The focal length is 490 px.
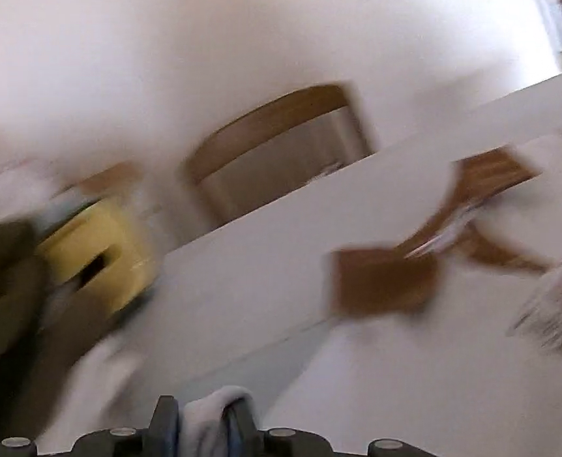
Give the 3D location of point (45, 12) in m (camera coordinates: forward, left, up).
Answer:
(1.090, 0.579, 0.585)

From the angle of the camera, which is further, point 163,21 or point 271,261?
point 163,21

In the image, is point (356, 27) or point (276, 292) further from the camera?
point (356, 27)

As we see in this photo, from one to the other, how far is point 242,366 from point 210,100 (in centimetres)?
95.6

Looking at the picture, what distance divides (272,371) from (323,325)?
5.7cm

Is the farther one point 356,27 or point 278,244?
point 356,27

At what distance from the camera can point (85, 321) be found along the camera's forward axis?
0.38 meters

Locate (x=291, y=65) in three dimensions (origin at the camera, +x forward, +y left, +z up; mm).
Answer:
(1220, -38, 418)

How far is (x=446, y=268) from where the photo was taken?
14.88 inches

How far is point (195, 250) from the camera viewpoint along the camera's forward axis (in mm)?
642

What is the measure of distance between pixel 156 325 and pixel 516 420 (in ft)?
1.27

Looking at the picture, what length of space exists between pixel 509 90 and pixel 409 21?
0.36 m

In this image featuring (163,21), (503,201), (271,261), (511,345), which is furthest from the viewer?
(163,21)

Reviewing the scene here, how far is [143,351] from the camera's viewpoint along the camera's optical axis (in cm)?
48.0

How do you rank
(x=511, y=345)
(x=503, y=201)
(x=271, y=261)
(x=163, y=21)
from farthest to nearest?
(x=163, y=21)
(x=271, y=261)
(x=503, y=201)
(x=511, y=345)

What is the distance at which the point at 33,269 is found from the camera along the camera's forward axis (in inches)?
13.68

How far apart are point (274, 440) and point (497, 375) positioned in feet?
0.77

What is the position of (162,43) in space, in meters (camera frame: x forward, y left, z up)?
(1.163, 0.282, 0.476)

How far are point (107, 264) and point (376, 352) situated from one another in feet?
1.06

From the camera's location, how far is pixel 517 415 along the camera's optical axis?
244 mm

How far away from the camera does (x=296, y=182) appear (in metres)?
1.20

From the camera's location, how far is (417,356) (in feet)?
1.06

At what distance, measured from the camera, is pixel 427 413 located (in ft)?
0.91
